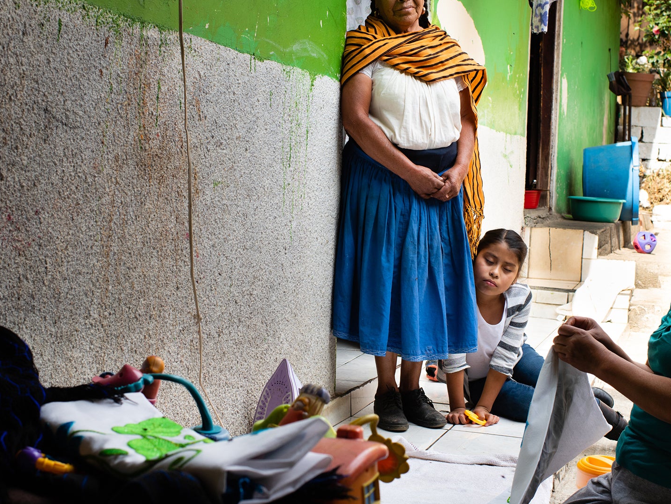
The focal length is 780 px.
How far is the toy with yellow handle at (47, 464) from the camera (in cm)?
117.0
